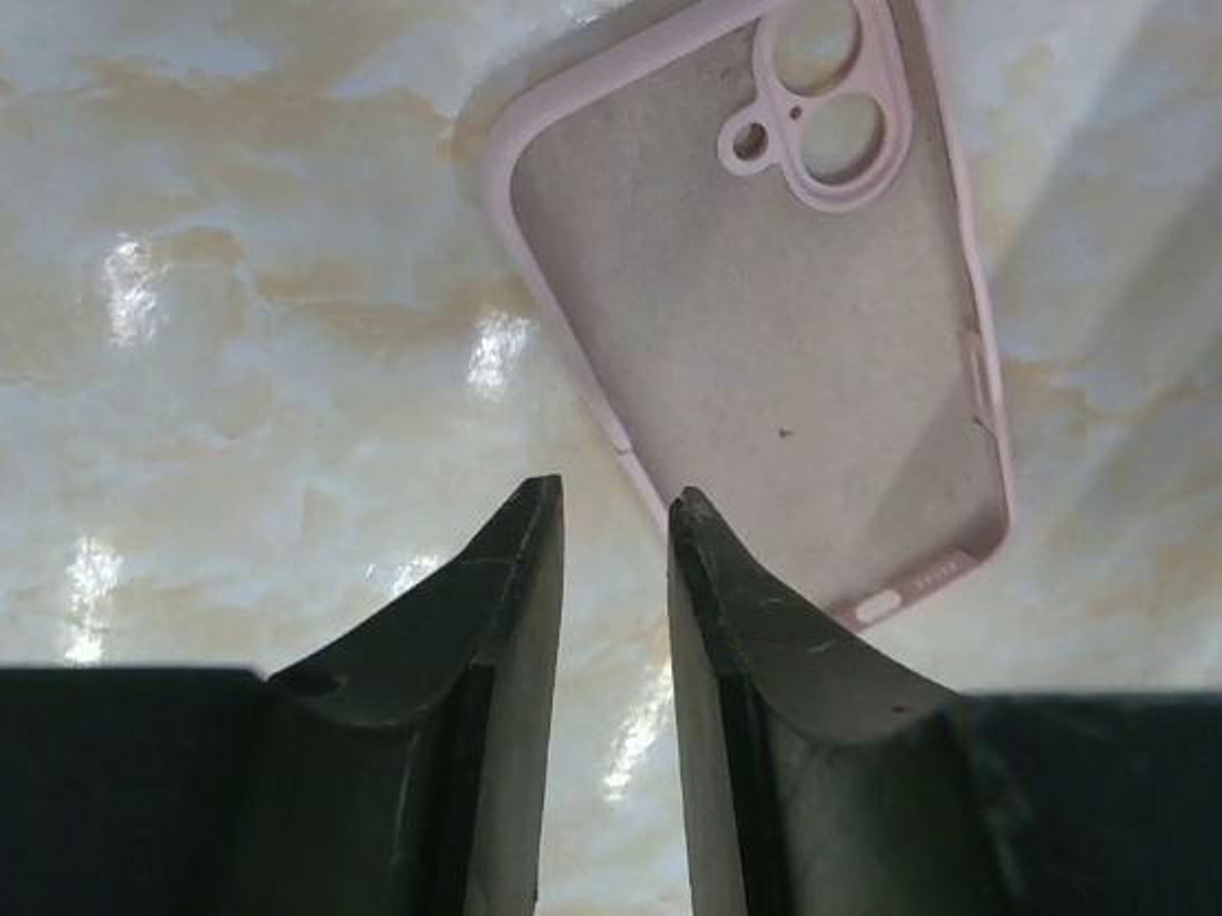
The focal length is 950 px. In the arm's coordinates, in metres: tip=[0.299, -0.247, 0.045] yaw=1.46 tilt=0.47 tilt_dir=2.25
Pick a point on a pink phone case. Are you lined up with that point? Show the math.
Pink phone case: at (765, 293)
Going straight down, the gripper lands at: (547, 402)
Error right in the image: about 0.043 m
Error up in the image: about 0.017 m
Image right, in the arm's axes = (cos(yaw), sin(yaw)) = (cos(1.46), sin(1.46)) = (0.111, 0.994)
Image up, in the arm's axes = (-sin(yaw), cos(yaw)) = (-0.994, 0.111)
Move = error right * image right + error up * image up = 0.043 * (0.111, 0.994) + 0.017 * (-0.994, 0.111) = (-0.012, 0.045) m
Target = tip + move = (0.299, -0.247) + (-0.012, 0.045) = (0.287, -0.202) m
Distance to move = sqrt((-0.012)^2 + 0.045^2) = 0.047 m
Lined up (within 0.02 m)? 0.047 >= 0.02, so no
